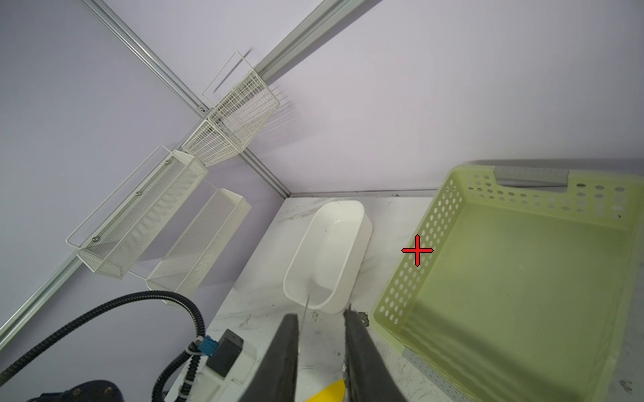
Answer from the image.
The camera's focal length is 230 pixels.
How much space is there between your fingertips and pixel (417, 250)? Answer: 32.6 cm
